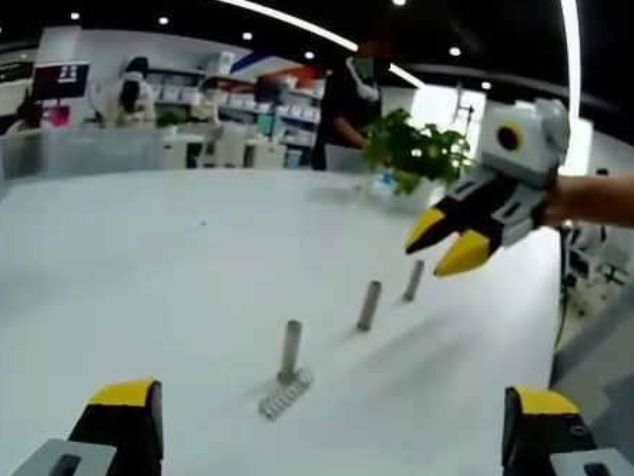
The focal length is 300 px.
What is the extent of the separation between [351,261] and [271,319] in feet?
0.71

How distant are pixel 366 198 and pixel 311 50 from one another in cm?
521.8

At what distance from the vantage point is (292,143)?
196.66 inches

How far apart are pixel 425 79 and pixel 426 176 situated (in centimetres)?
530.9

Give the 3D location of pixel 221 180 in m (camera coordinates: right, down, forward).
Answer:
(-0.324, -0.195, 0.976)

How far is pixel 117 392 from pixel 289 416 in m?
0.16

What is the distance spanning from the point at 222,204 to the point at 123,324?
1.570ft

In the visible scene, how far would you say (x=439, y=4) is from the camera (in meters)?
2.63

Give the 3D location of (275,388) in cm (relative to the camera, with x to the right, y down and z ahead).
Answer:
(-3.5, 12.1, 22.2)

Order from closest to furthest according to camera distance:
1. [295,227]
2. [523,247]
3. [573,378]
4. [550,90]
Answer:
[573,378], [295,227], [523,247], [550,90]

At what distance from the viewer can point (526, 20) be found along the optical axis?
2.13 metres

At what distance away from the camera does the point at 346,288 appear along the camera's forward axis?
1.325ft

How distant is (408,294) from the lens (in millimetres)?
395

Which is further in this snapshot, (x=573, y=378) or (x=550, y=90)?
(x=550, y=90)

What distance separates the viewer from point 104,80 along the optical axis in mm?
3325

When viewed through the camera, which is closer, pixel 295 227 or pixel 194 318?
pixel 194 318

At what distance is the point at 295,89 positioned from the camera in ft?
16.91

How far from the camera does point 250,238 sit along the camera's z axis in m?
0.52

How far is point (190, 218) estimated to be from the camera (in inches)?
22.38

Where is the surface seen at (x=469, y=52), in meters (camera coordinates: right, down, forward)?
(2.261, -2.893, 3.556)

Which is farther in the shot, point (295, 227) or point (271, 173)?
point (271, 173)

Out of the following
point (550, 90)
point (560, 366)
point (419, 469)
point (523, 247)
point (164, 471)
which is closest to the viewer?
point (164, 471)

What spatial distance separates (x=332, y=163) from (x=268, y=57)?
4.38 metres
